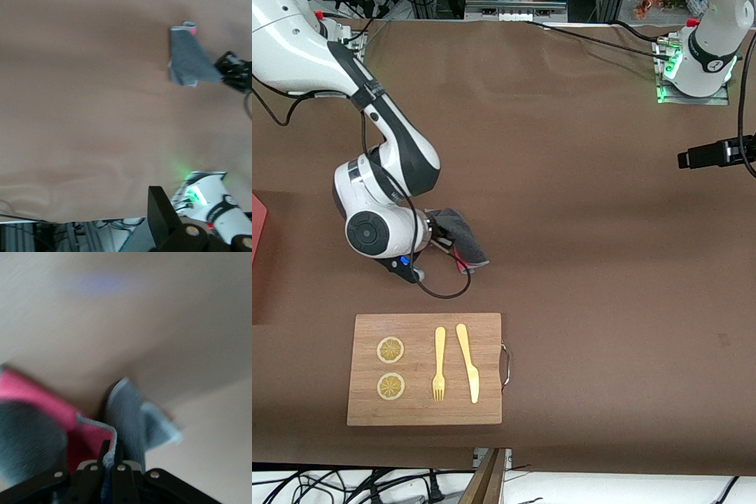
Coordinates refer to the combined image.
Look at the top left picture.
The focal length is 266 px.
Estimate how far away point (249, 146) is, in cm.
102.0
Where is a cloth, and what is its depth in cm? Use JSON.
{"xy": [188, 57], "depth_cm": 65.1}
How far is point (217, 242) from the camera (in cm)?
10.5
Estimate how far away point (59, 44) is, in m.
0.58
